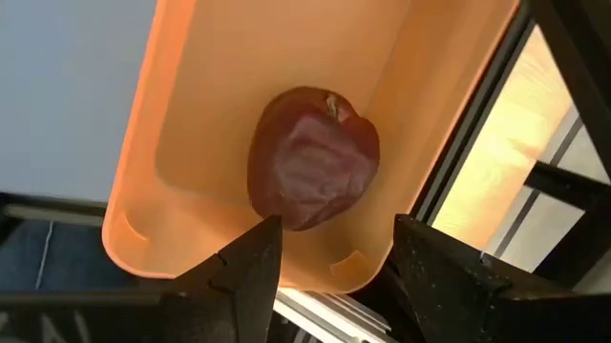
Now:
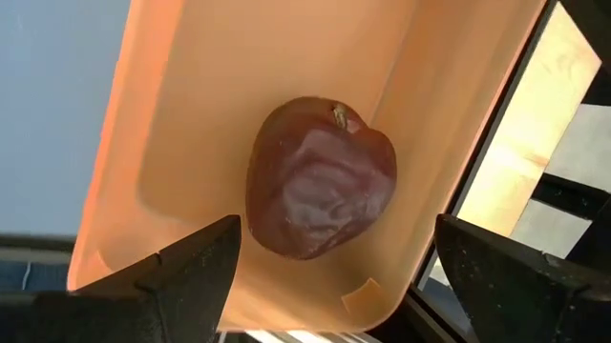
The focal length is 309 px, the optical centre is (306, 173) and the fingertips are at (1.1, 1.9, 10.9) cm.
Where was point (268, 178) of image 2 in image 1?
[265, 157]
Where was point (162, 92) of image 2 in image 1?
[177, 81]
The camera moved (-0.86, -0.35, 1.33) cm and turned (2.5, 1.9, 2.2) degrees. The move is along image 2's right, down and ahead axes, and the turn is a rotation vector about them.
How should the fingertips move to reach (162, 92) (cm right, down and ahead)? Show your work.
In image 1: (177, 81)
Lens distortion: small
With the camera's turn undone = (177, 81) rotated by (-2.5, -1.9, -2.2) degrees = (163, 99)
Shift in y = 99 - 92 = 7 px, too small to triangulate
Depth ≈ 12.5 cm
Right of the camera = (x - centre x) * depth / focal length = (162 - 306) * 12.5 / 309 = -5.8 cm
Down from the camera = (y - centre y) * depth / focal length = (92 - 173) * 12.5 / 309 = -3.3 cm
Offset = (right, down, depth) - fingertips = (-5.8, -3.3, 12.5) - (1.1, 1.9, 10.9) = (-6.9, -5.2, 1.6) cm
Between the fingers? no
